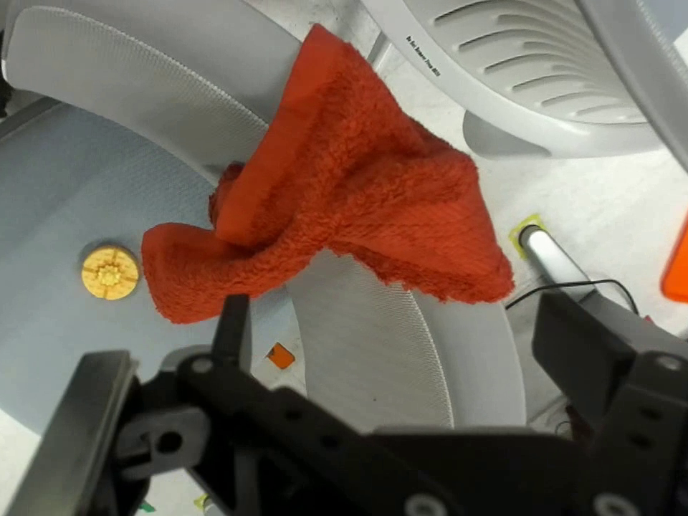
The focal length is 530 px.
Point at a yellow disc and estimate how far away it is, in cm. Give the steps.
Location: (110, 274)
Edges: (110, 246), (110, 299)
Size in the image = 299 - 246 = 53 px
Real size ≈ 7.2 cm
Distance from the camera = focal length * real size / size in the image = 530 * 7.2 / 53 = 72.0 cm
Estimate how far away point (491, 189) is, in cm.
120.6
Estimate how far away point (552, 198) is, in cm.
123.6
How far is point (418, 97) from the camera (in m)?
1.145
